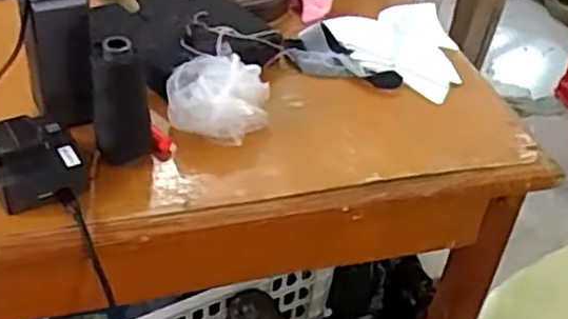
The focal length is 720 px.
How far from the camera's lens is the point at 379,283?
1.128 meters

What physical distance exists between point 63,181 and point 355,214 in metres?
0.253

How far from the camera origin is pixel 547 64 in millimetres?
2041

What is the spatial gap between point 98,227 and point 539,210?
974 millimetres

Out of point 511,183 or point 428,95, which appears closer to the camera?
point 511,183

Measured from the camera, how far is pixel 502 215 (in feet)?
2.457

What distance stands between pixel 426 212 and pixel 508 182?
0.085 metres

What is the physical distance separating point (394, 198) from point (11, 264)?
332 mm

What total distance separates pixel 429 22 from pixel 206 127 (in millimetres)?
363

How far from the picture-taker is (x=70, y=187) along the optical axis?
23.54 inches

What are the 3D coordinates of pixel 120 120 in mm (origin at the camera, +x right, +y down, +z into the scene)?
(-141, -34, 630)

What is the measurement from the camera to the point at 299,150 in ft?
2.206

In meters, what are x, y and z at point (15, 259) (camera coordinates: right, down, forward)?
(-0.212, 0.079, 0.572)

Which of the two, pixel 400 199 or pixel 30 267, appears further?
pixel 400 199

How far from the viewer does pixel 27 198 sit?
580 mm

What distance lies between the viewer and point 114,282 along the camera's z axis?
2.075 ft

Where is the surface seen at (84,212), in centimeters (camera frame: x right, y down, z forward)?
(-16.2, 4.3, 59.0)

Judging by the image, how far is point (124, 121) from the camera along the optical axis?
63.1 cm

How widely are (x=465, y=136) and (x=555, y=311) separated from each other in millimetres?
606

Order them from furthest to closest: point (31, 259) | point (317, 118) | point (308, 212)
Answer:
point (317, 118) → point (308, 212) → point (31, 259)

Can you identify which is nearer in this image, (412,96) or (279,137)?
(279,137)

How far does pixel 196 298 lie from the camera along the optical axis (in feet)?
3.010

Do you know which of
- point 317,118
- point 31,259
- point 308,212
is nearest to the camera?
point 31,259
